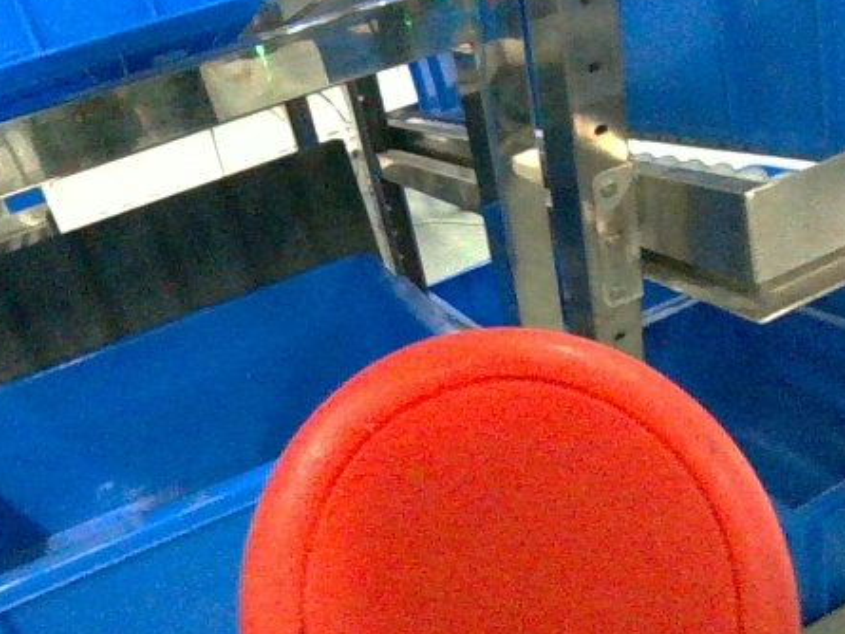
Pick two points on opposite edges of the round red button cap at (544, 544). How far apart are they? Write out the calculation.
Physical span ≈ 4.6 cm
Edge pixels: (249, 544), (785, 544)
Span in the image = 785 - 249 = 536 px
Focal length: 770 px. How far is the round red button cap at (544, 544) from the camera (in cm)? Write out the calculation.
Distance = focal length * physical span / span in the image = 770 * 4.6 / 536 = 6.6 cm
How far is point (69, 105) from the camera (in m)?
0.400
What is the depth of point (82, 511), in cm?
75.2
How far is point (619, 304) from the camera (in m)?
0.671
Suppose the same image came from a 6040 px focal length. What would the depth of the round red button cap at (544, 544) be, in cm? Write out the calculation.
Distance = focal length * physical span / span in the image = 6040 * 4.6 / 536 = 51.8 cm
